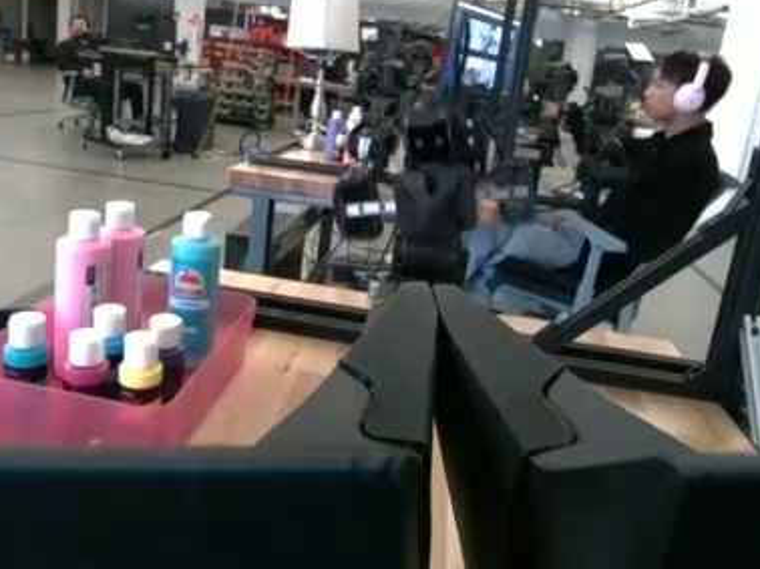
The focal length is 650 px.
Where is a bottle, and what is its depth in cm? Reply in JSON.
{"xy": [83, 250], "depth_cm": 60.5}
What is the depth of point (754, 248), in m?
0.713
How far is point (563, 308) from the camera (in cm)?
216.0
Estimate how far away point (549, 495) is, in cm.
5.4
